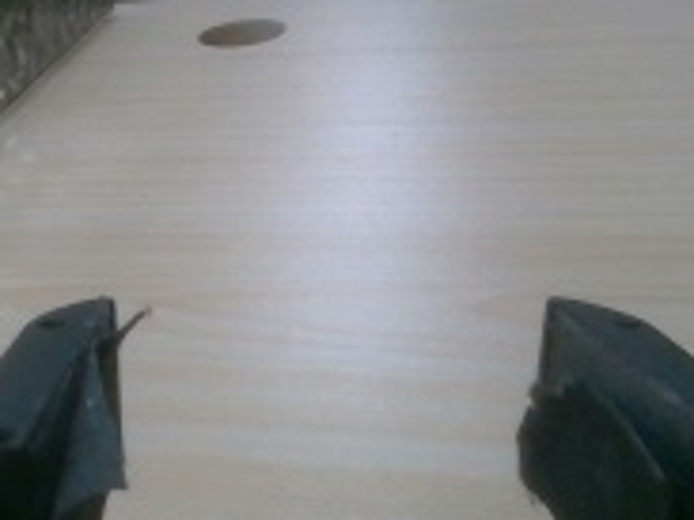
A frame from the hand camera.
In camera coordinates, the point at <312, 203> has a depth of 305 millimeters.
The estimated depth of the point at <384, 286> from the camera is 257 millimeters.
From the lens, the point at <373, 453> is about 198 millimeters away.
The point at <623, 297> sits 247 millimeters from the camera.
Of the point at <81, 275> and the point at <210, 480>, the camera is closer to the point at <210, 480>.
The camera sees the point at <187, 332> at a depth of 242 millimeters.
